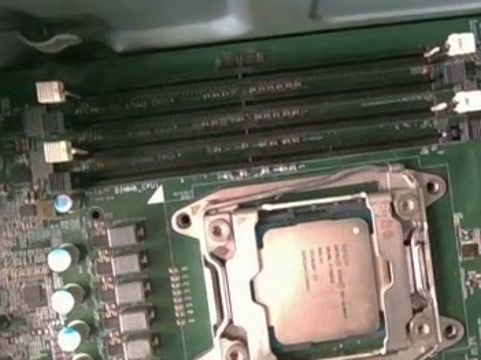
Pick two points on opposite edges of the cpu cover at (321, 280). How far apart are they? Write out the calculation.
True size: about 8.3 cm
Edges: (208, 294), (432, 267)
Size in the image = sqrt((432 - 208)^2 + (294 - 267)^2) = 226 px
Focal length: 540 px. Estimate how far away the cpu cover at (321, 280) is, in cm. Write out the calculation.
Depth = focal length * true size / size in the image = 540 * 8.3 / 226 = 19.8 cm
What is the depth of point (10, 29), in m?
0.16
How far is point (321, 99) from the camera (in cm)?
19.9
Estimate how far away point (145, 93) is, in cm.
19.7
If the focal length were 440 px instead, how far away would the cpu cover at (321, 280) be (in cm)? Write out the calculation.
Depth = focal length * true size / size in the image = 440 * 8.3 / 226 = 16.2 cm
